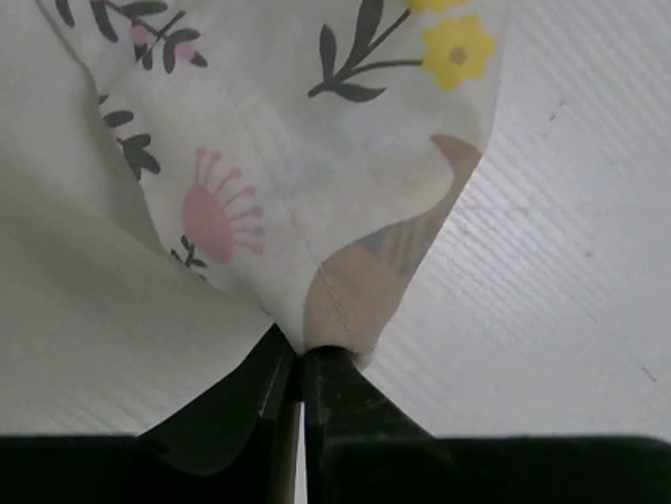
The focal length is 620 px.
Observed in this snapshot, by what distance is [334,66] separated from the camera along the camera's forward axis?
14.7cm

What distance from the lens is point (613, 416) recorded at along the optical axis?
0.201 m

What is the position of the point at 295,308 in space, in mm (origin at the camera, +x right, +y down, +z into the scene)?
(-9, 13, 136)

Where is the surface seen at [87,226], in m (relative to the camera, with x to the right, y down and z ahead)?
(-0.059, -0.006, 0.145)

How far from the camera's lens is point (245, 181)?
0.145 m

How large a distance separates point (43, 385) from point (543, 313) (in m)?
0.140

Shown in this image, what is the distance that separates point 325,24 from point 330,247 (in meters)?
0.053

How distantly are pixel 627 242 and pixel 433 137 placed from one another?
7.7 centimetres

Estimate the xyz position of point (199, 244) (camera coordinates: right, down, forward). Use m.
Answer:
(-0.032, -0.002, 0.146)

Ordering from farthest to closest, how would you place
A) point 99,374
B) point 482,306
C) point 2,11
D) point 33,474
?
point 482,306, point 99,374, point 2,11, point 33,474

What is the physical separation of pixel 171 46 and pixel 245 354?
0.256 ft

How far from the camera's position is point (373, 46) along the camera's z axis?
0.489 feet

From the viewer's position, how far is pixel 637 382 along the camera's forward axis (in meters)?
0.201

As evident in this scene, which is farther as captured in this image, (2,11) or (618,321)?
(618,321)

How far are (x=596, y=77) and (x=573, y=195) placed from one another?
0.109 ft

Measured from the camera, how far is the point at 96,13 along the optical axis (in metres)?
0.136

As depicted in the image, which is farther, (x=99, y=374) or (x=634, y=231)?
(x=634, y=231)

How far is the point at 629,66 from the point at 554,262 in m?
0.059

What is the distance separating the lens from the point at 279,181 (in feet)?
0.479

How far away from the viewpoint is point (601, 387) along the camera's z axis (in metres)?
0.197

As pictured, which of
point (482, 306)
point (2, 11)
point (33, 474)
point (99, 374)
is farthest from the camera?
point (482, 306)

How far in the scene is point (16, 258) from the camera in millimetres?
142

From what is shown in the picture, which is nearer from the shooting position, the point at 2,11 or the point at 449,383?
the point at 2,11
